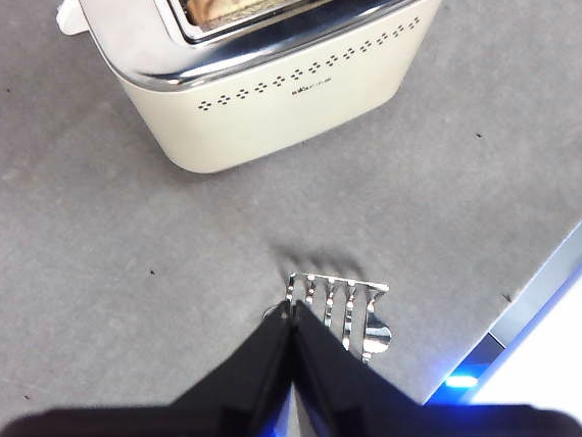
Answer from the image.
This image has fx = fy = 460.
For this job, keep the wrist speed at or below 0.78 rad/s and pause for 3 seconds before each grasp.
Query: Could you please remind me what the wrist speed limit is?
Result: The wrist speed limit is 0.78 rad/s.
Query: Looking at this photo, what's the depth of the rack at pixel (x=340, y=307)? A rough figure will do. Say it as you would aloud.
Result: Four hundred thirty millimetres.
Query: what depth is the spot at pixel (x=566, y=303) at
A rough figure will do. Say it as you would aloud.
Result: Four hundred forty-five millimetres.
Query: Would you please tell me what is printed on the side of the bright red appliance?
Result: It's cream, with dotted patterns and small lettering.
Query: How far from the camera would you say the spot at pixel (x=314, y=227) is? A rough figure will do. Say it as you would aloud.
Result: Four hundred fifty millimetres.
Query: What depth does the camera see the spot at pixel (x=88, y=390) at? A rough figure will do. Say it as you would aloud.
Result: Four hundred five millimetres.
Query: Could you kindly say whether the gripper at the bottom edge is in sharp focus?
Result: No, it looks dark and blurry.
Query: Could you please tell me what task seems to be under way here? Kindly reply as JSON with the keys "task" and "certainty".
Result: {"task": "moving toasted bread between the toaster and the metal rack", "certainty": "likely"}
